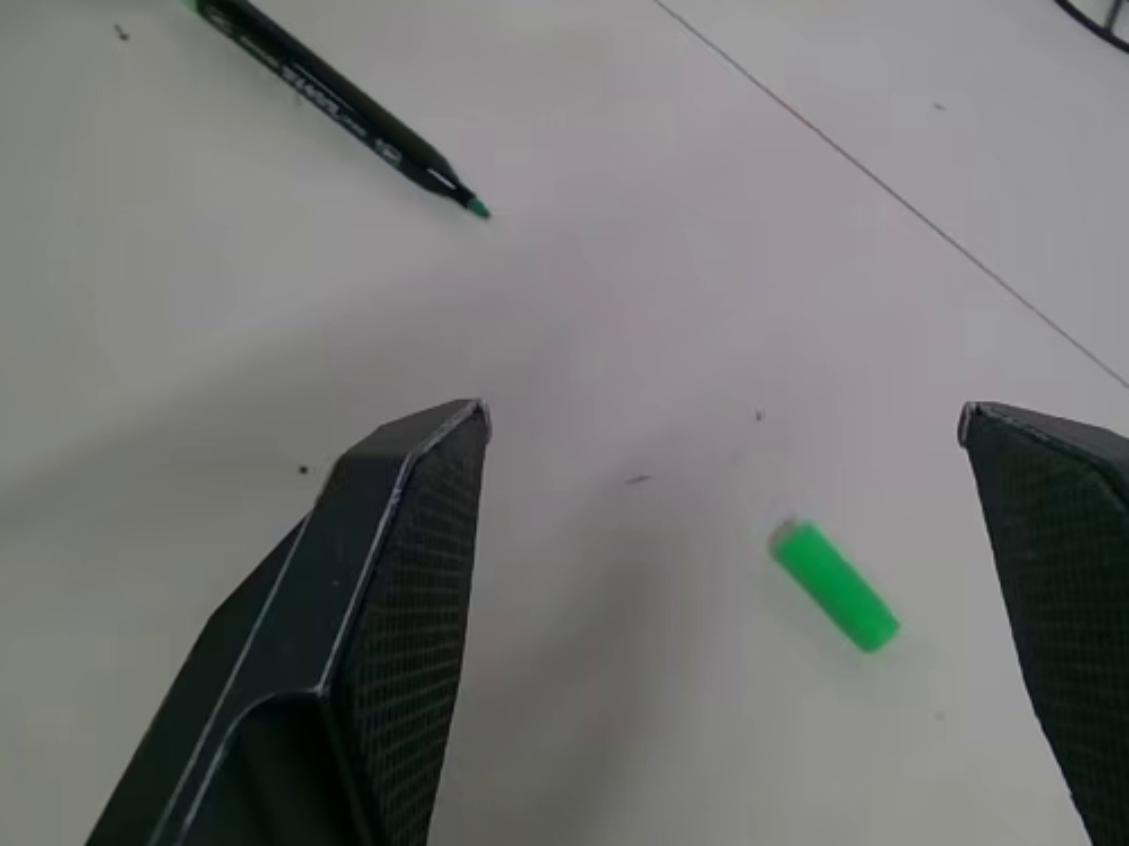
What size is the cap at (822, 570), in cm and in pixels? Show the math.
Physical span ~ 3.8 cm
Endpoints: (780, 524), (887, 642)
Apparent span = sqrt((887 - 780)**2 + (642 - 524)**2) = 159 px
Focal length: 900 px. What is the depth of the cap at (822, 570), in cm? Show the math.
Distance = focal length * physical span / apparent span = 900 * 3.8 / 159 = 21.5 cm
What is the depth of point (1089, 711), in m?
0.07
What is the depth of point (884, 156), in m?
0.35
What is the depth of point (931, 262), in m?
0.33
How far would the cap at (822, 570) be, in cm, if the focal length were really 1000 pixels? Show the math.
Distance = focal length * physical span / apparent span = 1000 * 3.8 / 159 = 23.9 cm
